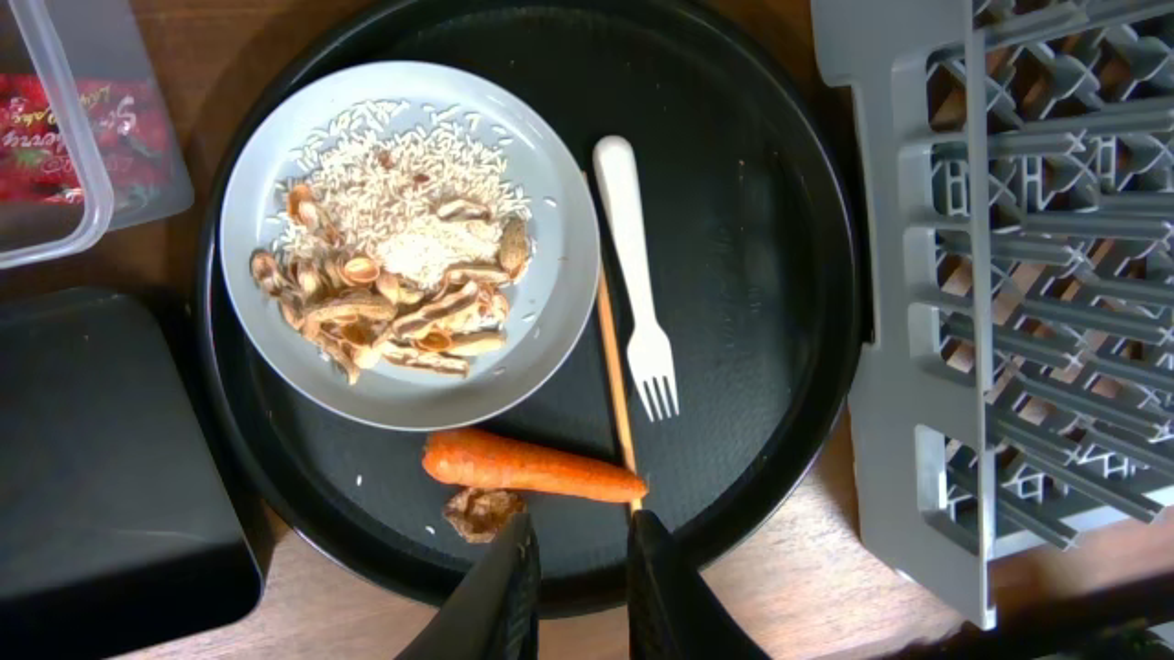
The true width of the pale grey-white round plate is 18.6 centimeters.
In this image, the depth of the small orange carrot is roughly 32.0 centimeters.
distance from the pale grey-white round plate at (x=406, y=400) to the large round black tray at (x=637, y=70) is roughly 21.7 centimeters
The depth of the pale grey-white round plate is 32.8 centimeters.
